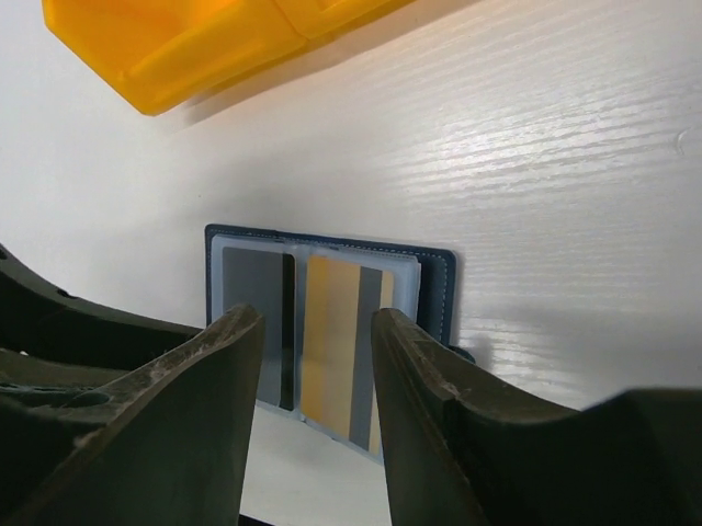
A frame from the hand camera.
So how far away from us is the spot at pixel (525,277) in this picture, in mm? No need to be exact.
192 millimetres
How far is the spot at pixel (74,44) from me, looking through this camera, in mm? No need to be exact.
230 millimetres
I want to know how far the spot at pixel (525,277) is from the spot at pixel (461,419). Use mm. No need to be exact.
140 millimetres
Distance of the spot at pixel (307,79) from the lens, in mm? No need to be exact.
240 millimetres
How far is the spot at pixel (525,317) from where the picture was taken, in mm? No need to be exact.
193 millimetres
